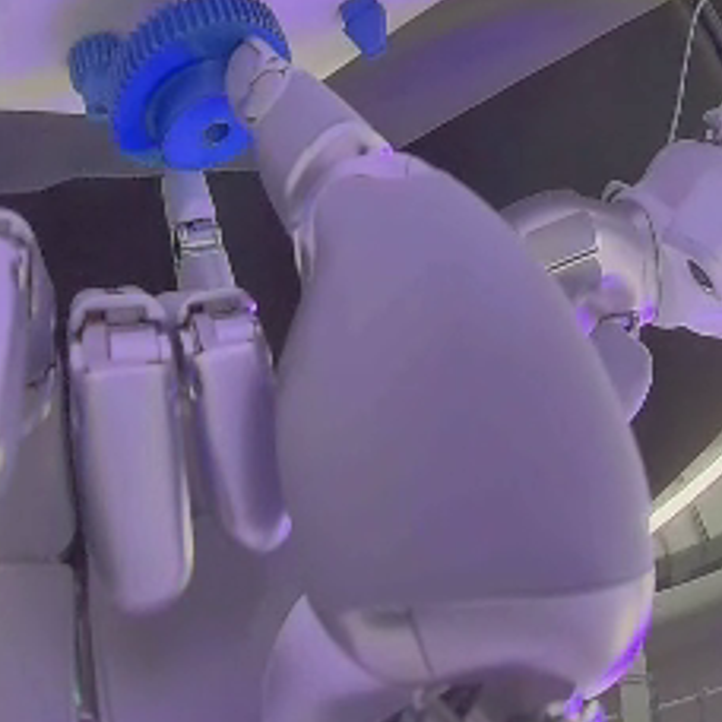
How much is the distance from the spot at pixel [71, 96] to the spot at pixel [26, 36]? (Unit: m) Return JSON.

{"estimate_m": 0.045}

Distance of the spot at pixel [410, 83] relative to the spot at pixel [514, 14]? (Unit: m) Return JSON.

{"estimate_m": 0.105}

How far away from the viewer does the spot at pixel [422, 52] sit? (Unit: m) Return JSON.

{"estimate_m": 0.284}

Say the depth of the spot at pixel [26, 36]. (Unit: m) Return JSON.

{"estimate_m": 0.093}

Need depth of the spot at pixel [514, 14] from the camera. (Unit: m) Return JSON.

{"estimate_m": 0.283}

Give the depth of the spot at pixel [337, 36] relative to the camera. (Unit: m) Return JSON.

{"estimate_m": 0.205}

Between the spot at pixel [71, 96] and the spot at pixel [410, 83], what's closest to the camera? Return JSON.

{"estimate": "spot at pixel [71, 96]"}

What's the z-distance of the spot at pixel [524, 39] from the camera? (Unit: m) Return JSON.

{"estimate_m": 0.357}

